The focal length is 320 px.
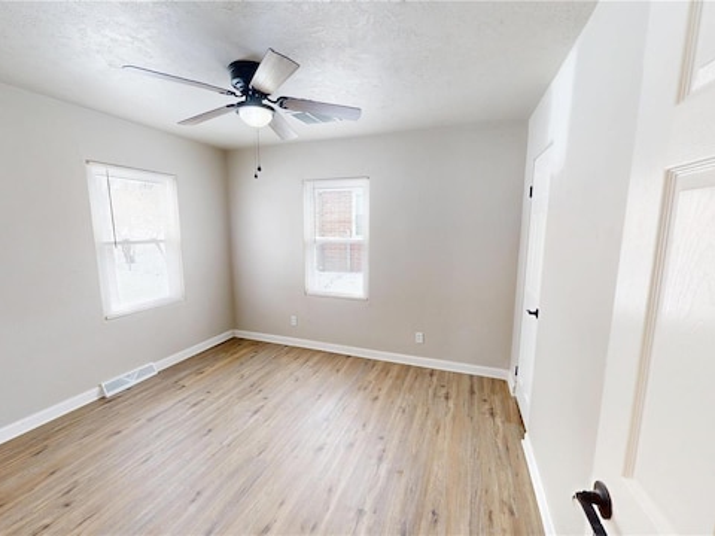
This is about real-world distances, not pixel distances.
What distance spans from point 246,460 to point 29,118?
2797 millimetres

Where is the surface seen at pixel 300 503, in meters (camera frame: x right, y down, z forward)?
(-0.31, 1.28, 1.76)

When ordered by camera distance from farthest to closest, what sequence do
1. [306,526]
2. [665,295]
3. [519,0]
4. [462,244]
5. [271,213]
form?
[271,213]
[462,244]
[306,526]
[519,0]
[665,295]

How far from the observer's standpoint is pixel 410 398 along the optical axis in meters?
2.82

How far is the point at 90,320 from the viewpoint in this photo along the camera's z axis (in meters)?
2.74

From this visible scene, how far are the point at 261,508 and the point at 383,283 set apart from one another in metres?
2.25

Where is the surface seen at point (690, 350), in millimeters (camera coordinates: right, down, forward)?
(478, 118, 463)

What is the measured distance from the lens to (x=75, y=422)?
8.09ft

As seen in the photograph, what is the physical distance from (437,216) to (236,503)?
2725mm

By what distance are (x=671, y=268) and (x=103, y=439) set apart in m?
3.11

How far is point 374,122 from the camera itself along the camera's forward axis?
9.62 ft

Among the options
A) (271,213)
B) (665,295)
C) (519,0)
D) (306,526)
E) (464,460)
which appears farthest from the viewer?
(271,213)

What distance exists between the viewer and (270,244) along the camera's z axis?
13.0 feet

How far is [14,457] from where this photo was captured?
6.86 ft

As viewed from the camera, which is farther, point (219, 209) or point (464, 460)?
point (219, 209)

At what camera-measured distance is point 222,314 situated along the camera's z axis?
4135mm

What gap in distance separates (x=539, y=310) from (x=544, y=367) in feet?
1.17

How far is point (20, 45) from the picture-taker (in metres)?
1.70

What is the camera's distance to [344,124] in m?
2.94

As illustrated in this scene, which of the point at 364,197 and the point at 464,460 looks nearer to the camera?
the point at 464,460

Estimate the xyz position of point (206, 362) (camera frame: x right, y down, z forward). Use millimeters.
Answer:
(-1652, 1036, 3545)

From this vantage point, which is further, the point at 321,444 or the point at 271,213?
the point at 271,213

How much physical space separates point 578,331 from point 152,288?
363 cm
